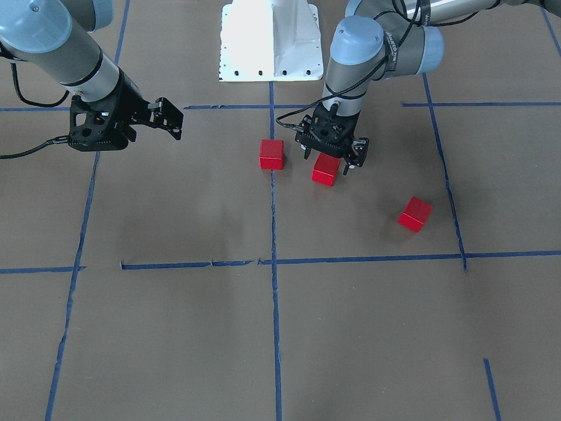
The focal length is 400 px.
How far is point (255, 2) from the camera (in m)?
0.910
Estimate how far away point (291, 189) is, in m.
0.905
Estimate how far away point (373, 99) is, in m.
1.020
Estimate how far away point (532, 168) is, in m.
0.961
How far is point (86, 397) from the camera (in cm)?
72.0
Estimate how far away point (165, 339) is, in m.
0.763
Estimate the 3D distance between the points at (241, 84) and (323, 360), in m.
0.684
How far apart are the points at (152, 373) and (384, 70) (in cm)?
67.1
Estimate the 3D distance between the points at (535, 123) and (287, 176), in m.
0.644
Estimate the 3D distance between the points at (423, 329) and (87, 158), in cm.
81.5
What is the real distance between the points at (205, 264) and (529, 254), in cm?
69.1
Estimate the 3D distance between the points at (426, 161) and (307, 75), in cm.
37.0
